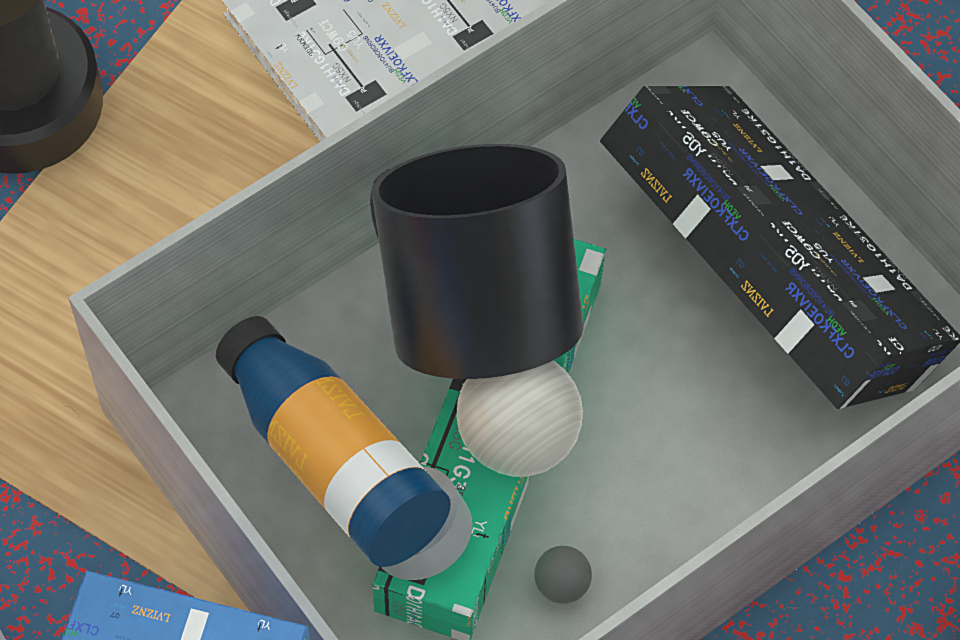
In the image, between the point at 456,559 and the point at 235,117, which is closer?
the point at 456,559

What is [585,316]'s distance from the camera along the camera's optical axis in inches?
44.65

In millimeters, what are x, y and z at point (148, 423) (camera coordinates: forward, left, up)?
(1030, 145, -45)

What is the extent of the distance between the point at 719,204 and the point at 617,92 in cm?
13.7

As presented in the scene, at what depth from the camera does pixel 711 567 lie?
988 mm

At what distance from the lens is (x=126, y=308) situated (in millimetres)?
1055

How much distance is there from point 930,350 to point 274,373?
308 mm

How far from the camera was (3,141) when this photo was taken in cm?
116.0

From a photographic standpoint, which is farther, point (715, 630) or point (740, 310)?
point (740, 310)

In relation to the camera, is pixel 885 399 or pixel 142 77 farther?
pixel 142 77

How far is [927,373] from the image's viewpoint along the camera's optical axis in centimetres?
113.0

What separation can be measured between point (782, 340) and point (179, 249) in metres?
0.280

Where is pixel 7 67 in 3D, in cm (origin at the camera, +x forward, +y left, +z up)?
(113.2, 22.7, 12.2)

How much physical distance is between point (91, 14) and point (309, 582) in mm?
341

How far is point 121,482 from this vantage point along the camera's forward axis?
1.115 metres

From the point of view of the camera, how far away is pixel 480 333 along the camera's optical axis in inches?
40.22

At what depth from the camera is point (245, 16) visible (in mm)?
1218

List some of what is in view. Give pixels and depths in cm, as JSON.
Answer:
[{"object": "box", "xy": [780, 242], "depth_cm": 108.3}, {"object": "bottle", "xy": [334, 444], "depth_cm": 101.2}]
